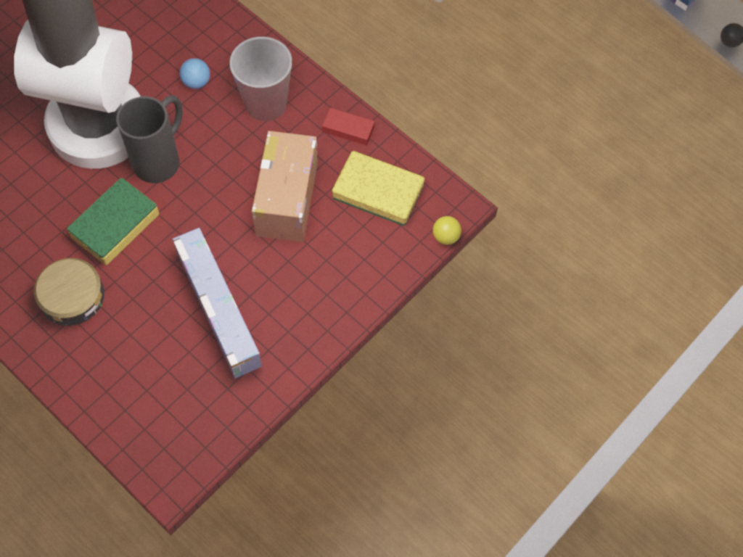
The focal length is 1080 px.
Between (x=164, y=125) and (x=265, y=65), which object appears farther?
(x=265, y=65)

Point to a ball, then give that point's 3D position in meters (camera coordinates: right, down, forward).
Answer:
(447, 230), at (0.101, -0.064, 1.434)

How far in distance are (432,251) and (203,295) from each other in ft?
1.029

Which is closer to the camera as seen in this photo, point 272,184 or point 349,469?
point 272,184

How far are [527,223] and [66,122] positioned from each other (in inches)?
43.08

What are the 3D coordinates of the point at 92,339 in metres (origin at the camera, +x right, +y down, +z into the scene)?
(-0.361, 0.078, 1.396)

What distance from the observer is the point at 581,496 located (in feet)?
2.628

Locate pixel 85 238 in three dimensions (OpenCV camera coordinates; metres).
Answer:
(-0.378, -0.052, 1.427)

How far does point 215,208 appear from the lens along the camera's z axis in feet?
4.860

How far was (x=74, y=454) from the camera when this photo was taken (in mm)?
2042

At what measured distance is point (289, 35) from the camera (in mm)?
2468

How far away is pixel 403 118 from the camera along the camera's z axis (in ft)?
7.802

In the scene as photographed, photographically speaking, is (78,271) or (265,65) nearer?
(78,271)

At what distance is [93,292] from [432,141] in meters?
1.130

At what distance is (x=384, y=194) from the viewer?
1.468 m

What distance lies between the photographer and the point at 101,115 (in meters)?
1.447

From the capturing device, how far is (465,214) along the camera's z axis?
58.47 inches

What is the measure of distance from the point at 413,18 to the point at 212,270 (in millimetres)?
1292
